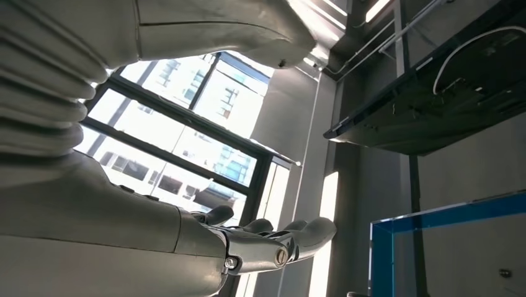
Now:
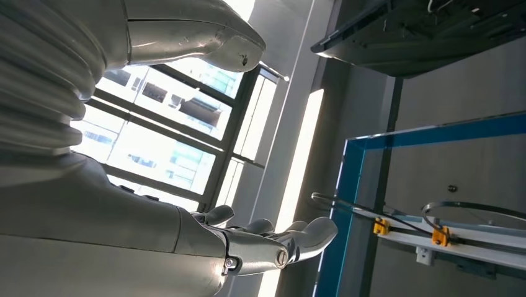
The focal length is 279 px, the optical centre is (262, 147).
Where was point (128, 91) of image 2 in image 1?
[145, 185]
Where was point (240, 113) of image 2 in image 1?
[255, 201]
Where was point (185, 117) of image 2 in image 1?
[199, 207]
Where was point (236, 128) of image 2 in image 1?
[251, 217]
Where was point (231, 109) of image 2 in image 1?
[245, 197]
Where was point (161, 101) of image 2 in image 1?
[176, 193]
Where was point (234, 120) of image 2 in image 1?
[249, 208]
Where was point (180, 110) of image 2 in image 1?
[194, 201]
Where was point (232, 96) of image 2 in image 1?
[246, 184]
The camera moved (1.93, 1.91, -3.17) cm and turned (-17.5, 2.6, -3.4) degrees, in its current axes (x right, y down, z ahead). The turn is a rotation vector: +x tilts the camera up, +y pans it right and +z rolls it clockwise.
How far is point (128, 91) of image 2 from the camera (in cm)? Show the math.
In image 1: (145, 185)
Lens distortion: small
Corrected for the turn = (145, 185) rotated by (17.5, -2.6, 3.4) degrees = (129, 91)
Parallax in x = 129 - 128 = 1 px, too small to triangulate
Depth ≈ 240.1 cm
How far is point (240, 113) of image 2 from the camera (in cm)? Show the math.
In image 1: (255, 201)
Lens distortion: small
Corrected for the turn = (255, 201) rotated by (17.5, -2.6, 3.4) degrees = (242, 114)
Parallax in x = 242 - 240 = 2 px, too small to triangulate
Depth ≈ 293.6 cm
